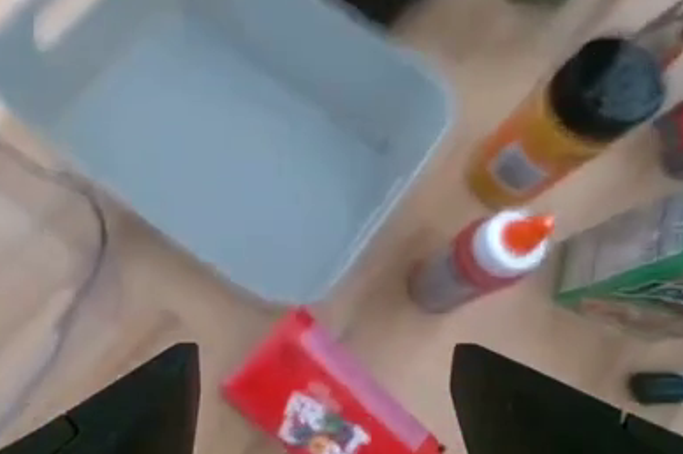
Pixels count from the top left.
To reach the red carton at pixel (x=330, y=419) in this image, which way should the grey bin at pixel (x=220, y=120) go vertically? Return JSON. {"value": "down"}
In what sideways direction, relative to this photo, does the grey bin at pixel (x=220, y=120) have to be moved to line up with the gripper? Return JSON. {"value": "right"}
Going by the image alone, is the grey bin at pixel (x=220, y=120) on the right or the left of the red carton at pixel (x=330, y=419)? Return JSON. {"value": "left"}
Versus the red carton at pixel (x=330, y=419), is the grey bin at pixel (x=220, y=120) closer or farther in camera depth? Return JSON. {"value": "farther"}
